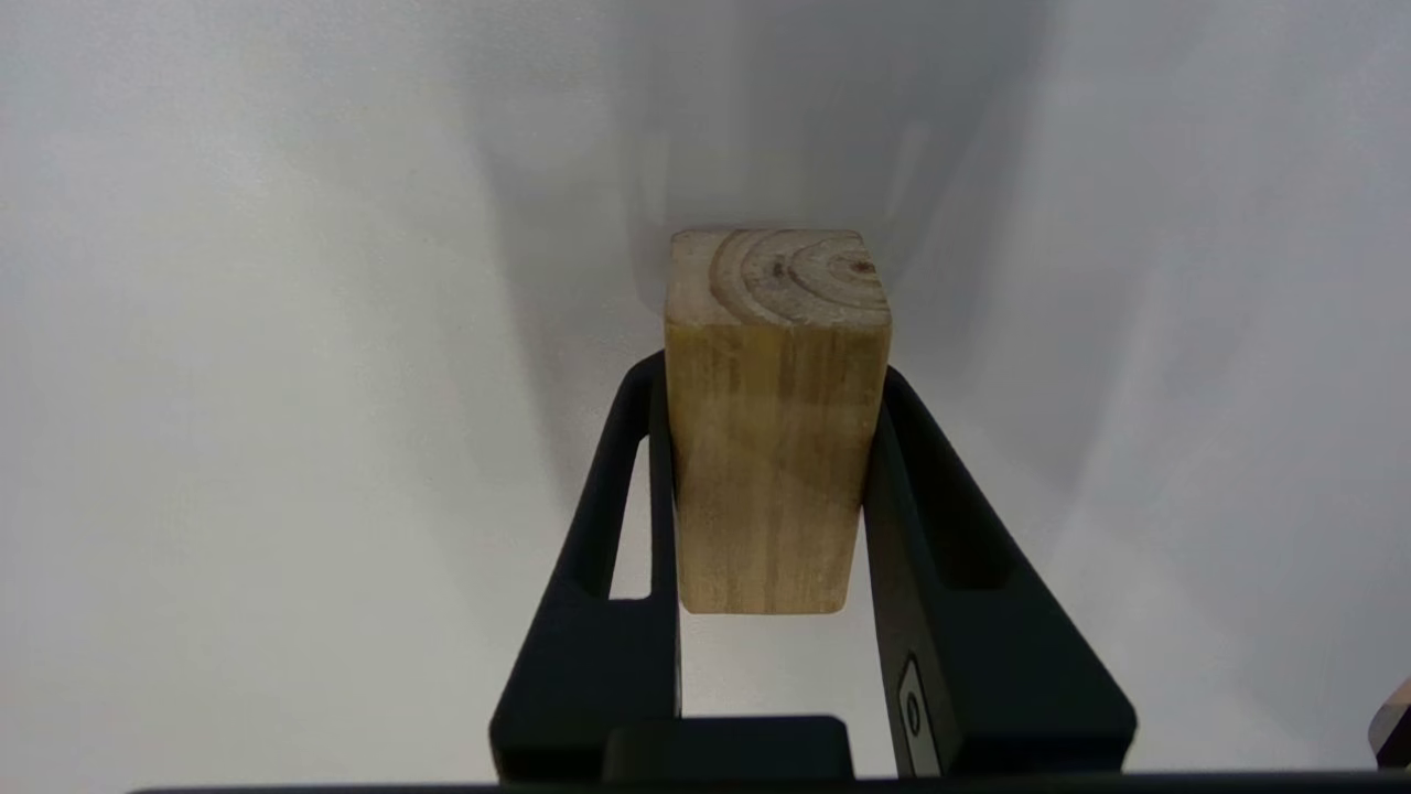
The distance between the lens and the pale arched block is 10 centimetres.
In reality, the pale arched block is 3 centimetres wide.
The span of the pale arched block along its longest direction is 6 centimetres.
